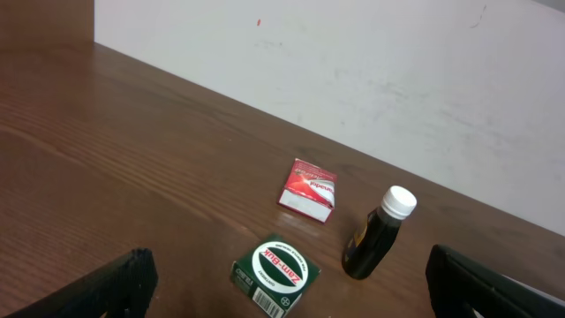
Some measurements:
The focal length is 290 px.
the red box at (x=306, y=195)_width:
6.5 cm
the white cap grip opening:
2.9 cm
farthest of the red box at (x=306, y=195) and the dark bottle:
The red box
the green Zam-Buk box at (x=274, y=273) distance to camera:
25.8 cm
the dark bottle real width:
3.3 cm
